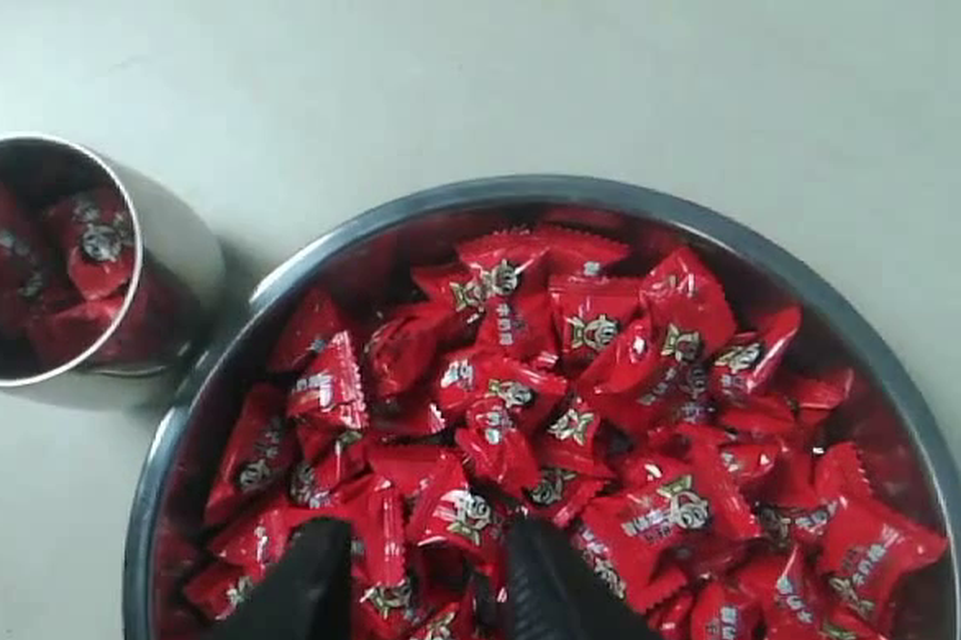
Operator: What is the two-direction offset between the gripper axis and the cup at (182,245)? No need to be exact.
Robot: Left 7 centimetres, up 2 centimetres
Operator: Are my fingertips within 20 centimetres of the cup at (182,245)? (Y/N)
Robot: Y
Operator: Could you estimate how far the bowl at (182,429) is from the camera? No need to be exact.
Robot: About 24 centimetres
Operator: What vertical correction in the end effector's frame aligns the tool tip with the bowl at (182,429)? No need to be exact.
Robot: Down 3 centimetres
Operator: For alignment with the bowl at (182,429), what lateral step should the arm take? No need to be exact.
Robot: Left 7 centimetres
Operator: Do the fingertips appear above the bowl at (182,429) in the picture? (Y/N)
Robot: N
